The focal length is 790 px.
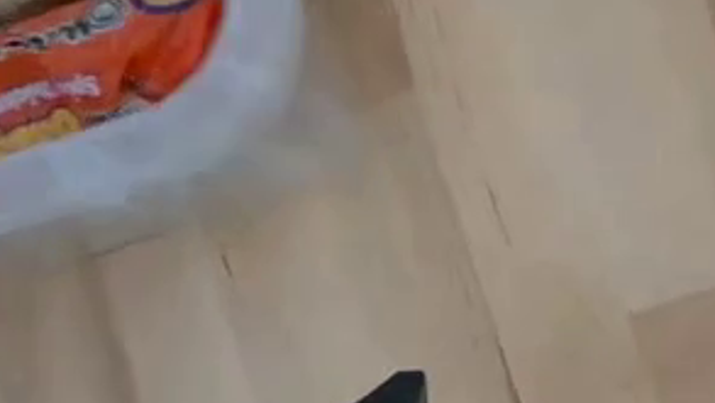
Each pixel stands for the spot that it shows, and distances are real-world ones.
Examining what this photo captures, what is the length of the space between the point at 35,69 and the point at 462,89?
14.0 cm

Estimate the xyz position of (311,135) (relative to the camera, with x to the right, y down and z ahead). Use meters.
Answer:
(-0.016, -0.024, 0.306)

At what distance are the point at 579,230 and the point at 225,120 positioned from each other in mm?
159

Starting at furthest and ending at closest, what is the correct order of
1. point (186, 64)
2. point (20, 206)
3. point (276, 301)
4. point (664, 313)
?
point (276, 301), point (664, 313), point (186, 64), point (20, 206)

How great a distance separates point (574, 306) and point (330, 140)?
108mm

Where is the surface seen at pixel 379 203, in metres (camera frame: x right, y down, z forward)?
(0.009, 0.001, 0.296)

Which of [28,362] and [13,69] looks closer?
[13,69]

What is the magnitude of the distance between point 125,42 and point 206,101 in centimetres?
6.4

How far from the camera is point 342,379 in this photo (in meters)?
0.29

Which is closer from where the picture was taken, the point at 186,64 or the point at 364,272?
the point at 186,64

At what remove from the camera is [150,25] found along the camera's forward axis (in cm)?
21.5

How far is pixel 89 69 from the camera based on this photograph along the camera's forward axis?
0.22 metres

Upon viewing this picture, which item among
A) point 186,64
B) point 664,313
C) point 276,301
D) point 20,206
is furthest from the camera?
point 276,301

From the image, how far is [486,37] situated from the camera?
0.29 m

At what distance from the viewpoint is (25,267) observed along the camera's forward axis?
12.82 inches

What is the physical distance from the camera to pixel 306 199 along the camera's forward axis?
0.30m

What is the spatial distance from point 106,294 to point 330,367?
9.0 cm

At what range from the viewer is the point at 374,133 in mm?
300

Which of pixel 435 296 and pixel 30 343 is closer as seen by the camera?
pixel 435 296

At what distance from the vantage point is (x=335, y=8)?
31.1cm

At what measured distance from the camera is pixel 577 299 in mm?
274

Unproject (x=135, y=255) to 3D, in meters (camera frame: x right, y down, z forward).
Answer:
(-0.081, 0.021, 0.316)

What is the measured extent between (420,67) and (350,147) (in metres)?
0.04
